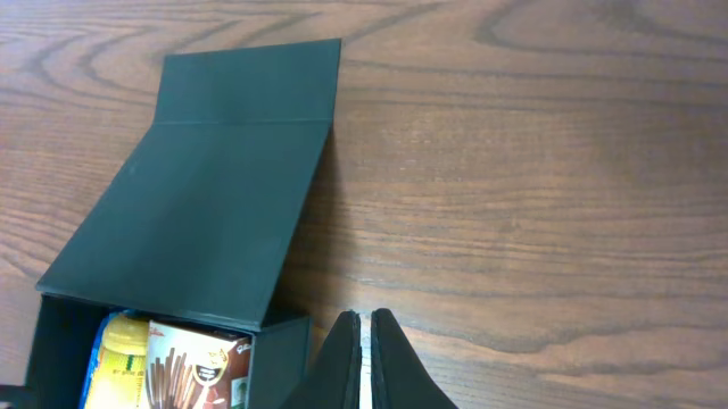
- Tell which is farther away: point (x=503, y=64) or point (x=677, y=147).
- point (x=503, y=64)
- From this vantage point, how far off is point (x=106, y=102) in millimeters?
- 408 millimetres
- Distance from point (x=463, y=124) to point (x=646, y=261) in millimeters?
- 156 millimetres
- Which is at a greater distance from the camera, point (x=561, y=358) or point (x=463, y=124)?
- point (x=463, y=124)
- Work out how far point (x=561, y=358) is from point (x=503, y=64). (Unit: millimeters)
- 220 millimetres
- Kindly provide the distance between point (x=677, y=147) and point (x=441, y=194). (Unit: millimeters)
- 159 millimetres
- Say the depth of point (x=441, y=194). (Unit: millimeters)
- 287 millimetres
